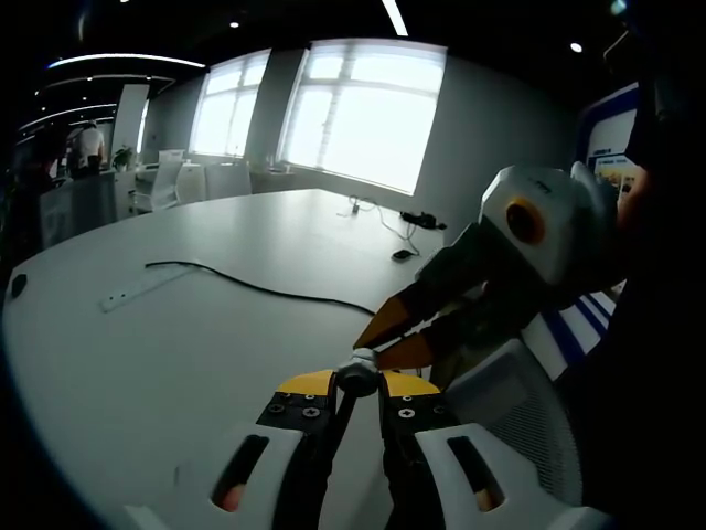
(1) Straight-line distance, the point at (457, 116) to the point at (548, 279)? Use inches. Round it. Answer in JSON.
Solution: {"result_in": 91}
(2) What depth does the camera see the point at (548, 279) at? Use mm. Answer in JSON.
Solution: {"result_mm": 103}
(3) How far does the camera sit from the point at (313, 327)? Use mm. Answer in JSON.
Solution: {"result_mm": 427}
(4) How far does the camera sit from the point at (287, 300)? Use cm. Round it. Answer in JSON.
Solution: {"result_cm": 48}
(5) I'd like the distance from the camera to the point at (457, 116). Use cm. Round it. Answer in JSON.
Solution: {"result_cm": 171}
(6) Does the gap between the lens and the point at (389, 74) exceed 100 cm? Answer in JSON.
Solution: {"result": true}
